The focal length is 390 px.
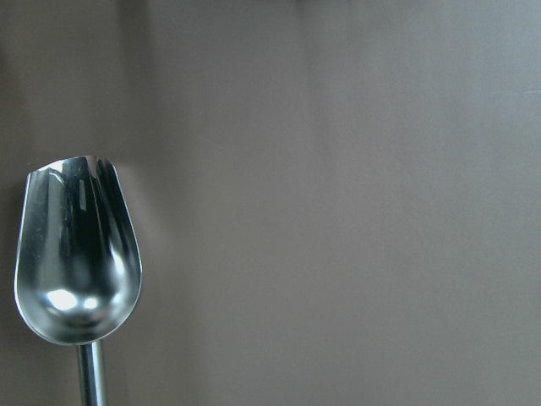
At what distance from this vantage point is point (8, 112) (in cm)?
32.6

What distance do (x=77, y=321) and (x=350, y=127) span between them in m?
0.270

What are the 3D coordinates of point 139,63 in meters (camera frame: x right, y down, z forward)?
(-0.110, -0.116, 0.327)

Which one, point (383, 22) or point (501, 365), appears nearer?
point (383, 22)

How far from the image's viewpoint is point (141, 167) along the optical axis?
0.332 m

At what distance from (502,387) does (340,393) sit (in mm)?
149

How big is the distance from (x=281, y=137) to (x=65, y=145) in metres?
0.182

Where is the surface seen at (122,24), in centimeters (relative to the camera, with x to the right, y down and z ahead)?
(-12.4, -14.8, 32.5)

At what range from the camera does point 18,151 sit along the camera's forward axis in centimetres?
32.8

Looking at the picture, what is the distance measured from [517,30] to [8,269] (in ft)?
1.587

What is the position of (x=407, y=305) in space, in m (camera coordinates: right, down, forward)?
(0.120, 0.092, 0.347)

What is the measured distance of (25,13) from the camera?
322mm

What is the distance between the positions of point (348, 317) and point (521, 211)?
18.0cm

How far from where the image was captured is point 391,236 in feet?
1.126

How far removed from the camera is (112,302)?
1.016ft

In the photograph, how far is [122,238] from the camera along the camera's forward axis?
0.316 m

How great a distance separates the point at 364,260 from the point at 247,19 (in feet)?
0.755

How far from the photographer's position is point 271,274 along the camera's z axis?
0.342 m

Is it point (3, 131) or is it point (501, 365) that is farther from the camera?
point (501, 365)

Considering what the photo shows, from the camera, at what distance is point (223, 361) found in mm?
345
